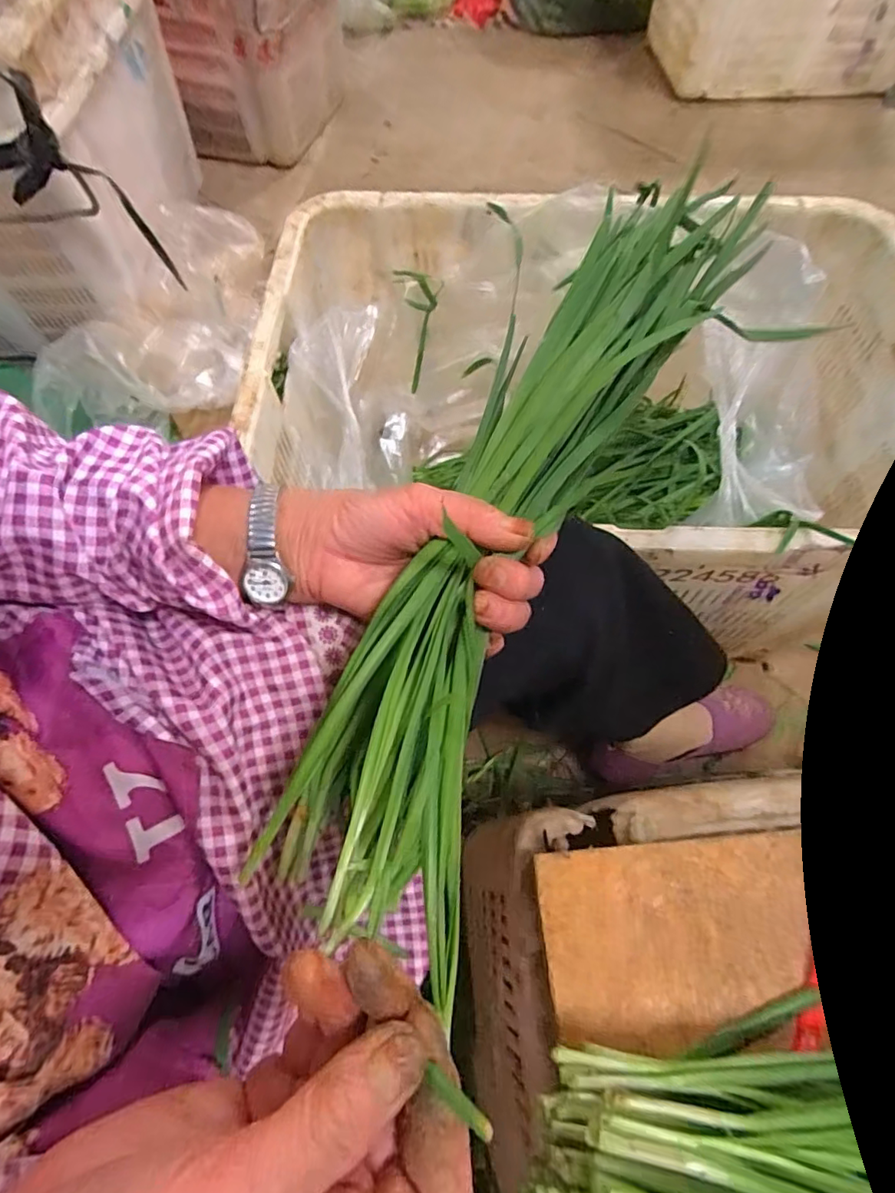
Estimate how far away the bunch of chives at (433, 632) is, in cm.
25.9
